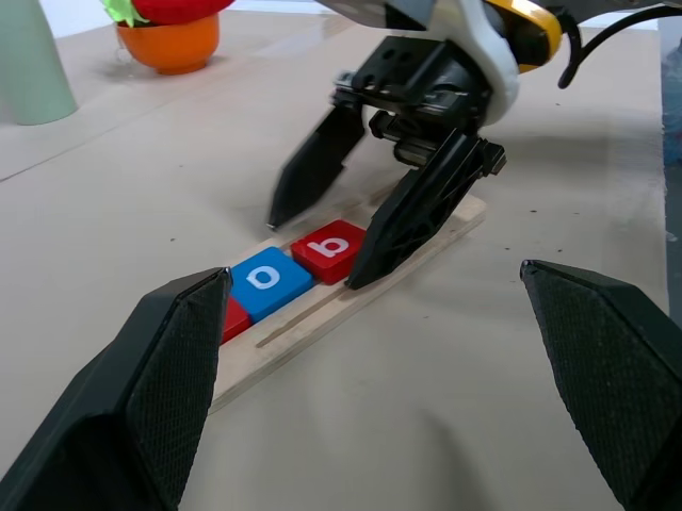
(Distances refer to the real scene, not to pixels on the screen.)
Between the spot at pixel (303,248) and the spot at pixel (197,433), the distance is 0.12 m.
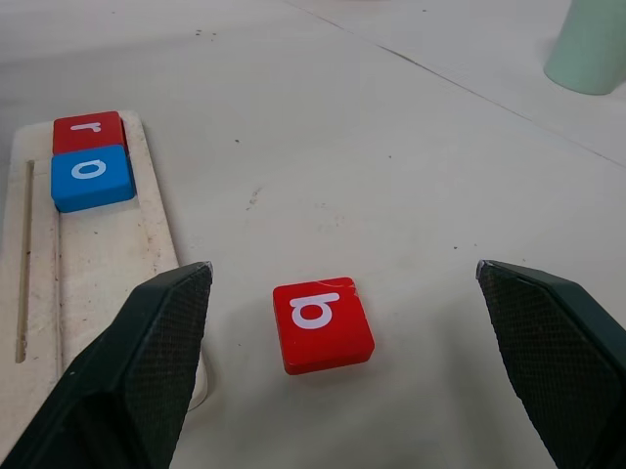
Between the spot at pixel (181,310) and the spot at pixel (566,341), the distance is 0.07 m.
